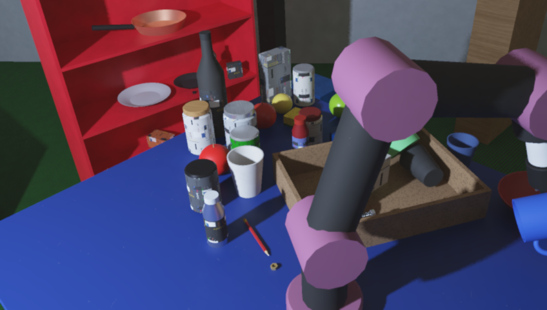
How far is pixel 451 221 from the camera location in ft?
3.480

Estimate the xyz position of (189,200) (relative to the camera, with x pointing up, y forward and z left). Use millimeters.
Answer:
(-106, 1147, 195)

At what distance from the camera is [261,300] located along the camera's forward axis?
0.928 m

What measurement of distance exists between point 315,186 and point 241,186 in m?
0.181

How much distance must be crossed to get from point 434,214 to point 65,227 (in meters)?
0.823

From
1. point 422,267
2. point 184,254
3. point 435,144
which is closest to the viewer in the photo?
point 422,267

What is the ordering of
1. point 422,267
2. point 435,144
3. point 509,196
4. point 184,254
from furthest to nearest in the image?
1. point 435,144
2. point 509,196
3. point 184,254
4. point 422,267

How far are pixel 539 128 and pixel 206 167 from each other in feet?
2.182

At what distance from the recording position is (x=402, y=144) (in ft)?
3.863

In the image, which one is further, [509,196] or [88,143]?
[88,143]

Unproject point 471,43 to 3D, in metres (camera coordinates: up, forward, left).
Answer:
(0.613, 2.714, -1.093)

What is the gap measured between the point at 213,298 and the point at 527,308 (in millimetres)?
574

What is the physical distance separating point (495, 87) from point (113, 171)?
0.970 m

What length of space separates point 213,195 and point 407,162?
0.489 metres

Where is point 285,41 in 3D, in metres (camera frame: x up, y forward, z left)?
(0.638, 2.774, -0.067)

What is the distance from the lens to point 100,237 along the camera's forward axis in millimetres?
1095

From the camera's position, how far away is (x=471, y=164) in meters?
1.252

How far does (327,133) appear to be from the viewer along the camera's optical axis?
55.59 inches

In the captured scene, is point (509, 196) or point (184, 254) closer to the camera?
point (184, 254)

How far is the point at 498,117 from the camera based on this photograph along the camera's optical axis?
741mm

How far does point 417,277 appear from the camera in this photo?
37.60 inches

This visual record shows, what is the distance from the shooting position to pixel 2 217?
2.589m
